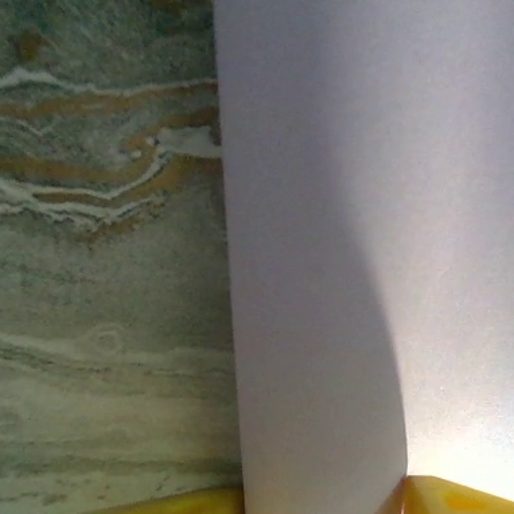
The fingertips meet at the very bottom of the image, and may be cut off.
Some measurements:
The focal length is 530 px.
the paper at (440,253) sideways correction: 1.9 centimetres to the right.
